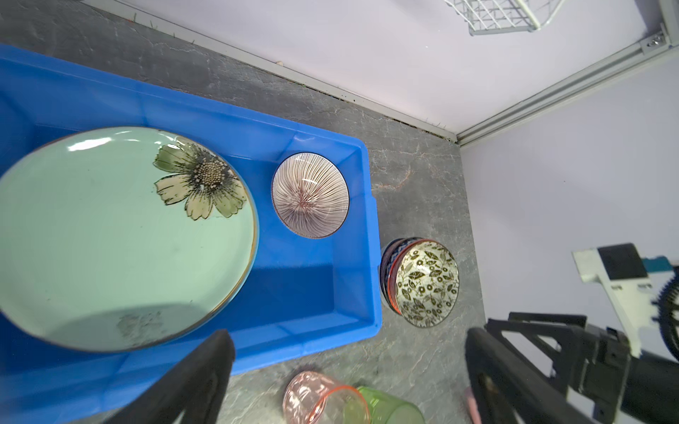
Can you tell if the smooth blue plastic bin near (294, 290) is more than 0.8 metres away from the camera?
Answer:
no
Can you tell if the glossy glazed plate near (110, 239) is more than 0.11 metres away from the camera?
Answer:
yes
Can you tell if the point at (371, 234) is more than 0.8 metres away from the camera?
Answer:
no
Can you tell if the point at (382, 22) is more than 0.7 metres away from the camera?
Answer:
no
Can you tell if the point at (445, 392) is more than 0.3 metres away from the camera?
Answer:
yes
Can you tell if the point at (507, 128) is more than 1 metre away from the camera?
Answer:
no
